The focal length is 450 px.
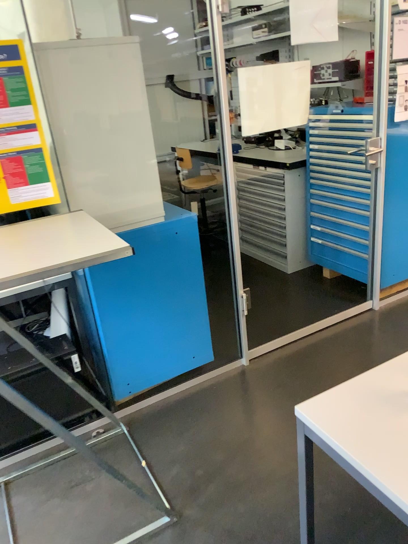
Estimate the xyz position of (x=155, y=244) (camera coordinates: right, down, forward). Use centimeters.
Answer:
(-23, -10, 216)

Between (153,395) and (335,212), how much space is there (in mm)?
1819

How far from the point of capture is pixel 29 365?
221 cm

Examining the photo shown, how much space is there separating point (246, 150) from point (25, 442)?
266 centimetres

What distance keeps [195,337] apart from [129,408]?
493 millimetres

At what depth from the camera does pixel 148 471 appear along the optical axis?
6.26ft

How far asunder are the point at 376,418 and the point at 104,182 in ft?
4.68

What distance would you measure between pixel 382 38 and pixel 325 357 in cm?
175

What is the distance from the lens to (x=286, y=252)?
3695 millimetres

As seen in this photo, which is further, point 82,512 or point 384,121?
point 384,121

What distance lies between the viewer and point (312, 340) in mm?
2738

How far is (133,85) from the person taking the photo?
6.18ft

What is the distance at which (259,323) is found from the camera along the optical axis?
296 cm

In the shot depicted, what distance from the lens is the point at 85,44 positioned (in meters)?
1.77

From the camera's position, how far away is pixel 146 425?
2178 millimetres

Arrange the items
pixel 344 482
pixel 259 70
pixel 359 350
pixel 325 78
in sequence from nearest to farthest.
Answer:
pixel 344 482 → pixel 259 70 → pixel 359 350 → pixel 325 78

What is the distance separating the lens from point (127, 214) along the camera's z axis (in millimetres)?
2047

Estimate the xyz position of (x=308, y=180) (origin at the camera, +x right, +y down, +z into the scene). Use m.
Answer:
(0.81, -0.66, 3.48)

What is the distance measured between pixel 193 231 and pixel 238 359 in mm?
817

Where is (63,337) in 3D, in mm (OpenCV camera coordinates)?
(-783, 404, 2539)

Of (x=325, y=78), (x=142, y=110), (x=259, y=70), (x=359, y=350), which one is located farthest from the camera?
(x=325, y=78)

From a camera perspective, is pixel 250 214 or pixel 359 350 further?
pixel 250 214

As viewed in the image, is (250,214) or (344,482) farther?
(250,214)
